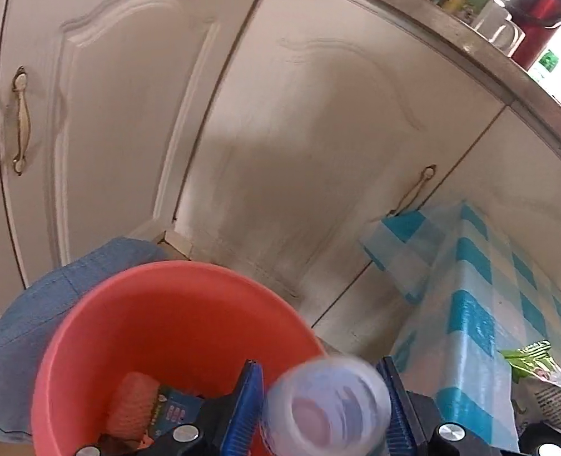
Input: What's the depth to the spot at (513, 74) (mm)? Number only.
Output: 353
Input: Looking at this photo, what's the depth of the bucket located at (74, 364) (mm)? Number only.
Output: 191
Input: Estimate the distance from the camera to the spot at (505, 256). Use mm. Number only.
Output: 390
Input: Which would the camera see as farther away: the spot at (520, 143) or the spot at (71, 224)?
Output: spot at (71, 224)
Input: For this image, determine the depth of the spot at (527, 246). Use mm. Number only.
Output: 454
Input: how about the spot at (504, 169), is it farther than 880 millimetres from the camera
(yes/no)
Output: No.
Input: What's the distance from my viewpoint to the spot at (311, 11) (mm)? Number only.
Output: 463
